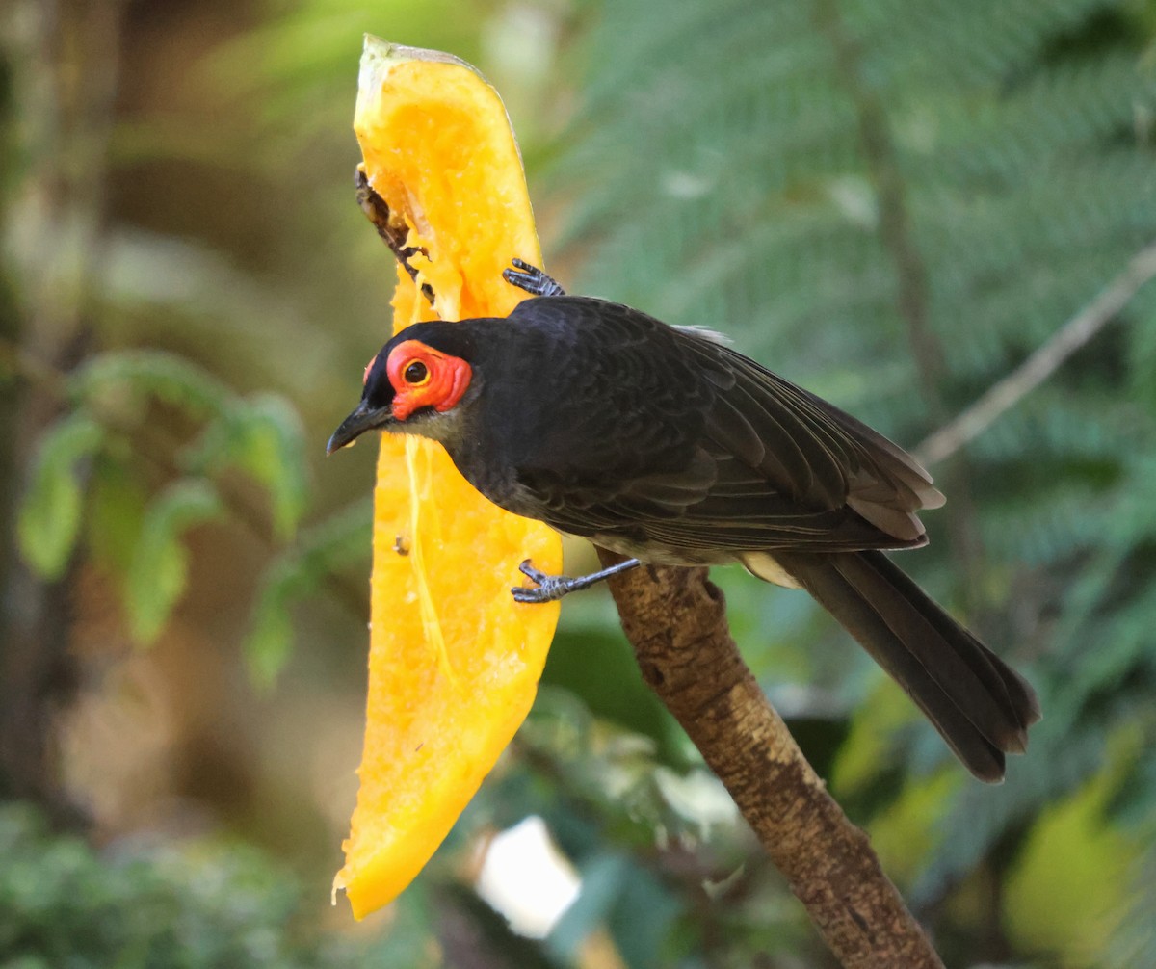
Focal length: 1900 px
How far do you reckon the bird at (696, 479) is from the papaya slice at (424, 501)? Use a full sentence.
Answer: The distance of the bird at (696, 479) from the papaya slice at (424, 501) is about 78 millimeters.
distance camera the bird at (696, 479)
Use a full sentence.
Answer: The photo places the bird at (696, 479) at a depth of 520 millimeters.
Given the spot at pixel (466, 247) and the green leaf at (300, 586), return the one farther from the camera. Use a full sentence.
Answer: As for the spot at pixel (466, 247) and the green leaf at (300, 586), the farther away is the green leaf at (300, 586).
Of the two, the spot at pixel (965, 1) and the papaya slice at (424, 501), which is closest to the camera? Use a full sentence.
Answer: Of the spot at pixel (965, 1) and the papaya slice at (424, 501), the shallower in depth is the papaya slice at (424, 501).
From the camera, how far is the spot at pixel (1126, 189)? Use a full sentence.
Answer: The photo places the spot at pixel (1126, 189) at a depth of 842 millimeters.
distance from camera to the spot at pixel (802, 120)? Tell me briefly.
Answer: The spot at pixel (802, 120) sits 865 millimeters from the camera.
